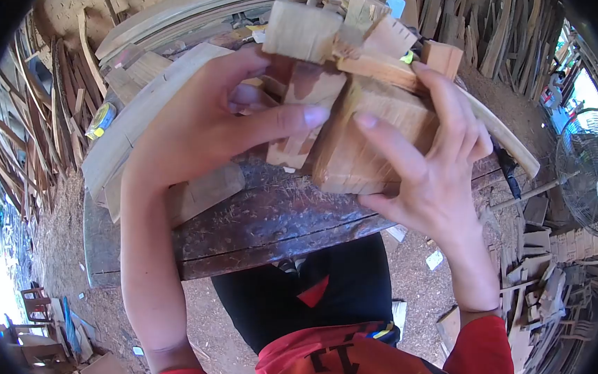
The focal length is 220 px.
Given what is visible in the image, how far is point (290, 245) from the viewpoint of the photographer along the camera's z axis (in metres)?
0.24

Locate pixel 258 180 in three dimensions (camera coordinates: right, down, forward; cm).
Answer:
(-4.9, -0.8, 25.6)

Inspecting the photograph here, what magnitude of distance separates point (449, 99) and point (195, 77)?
0.534 feet

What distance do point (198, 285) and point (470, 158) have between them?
4.029 feet

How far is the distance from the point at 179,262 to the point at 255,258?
0.10 metres

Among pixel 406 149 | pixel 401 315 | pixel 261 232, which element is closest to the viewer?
pixel 406 149

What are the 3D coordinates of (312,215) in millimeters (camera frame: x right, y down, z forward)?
(16, 33, 243)

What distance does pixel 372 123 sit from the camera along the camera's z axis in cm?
11.8

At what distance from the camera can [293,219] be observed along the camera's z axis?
24.3 centimetres

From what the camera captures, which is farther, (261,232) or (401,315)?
(401,315)

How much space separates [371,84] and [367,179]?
9.6 cm

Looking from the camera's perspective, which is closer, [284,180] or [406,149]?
[406,149]

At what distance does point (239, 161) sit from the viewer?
0.844 ft

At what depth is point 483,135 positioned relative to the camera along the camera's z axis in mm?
118

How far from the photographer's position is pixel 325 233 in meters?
0.25

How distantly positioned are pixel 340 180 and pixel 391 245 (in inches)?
40.88

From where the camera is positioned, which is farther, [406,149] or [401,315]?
[401,315]

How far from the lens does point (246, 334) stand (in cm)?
44.6

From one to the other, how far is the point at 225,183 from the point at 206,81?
126 mm

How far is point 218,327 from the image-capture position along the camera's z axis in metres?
0.93

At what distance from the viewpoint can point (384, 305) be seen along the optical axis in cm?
45.9

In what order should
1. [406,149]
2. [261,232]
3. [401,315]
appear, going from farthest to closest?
[401,315]
[261,232]
[406,149]

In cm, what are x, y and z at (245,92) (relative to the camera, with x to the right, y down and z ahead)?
(-4.7, -8.3, 17.1)
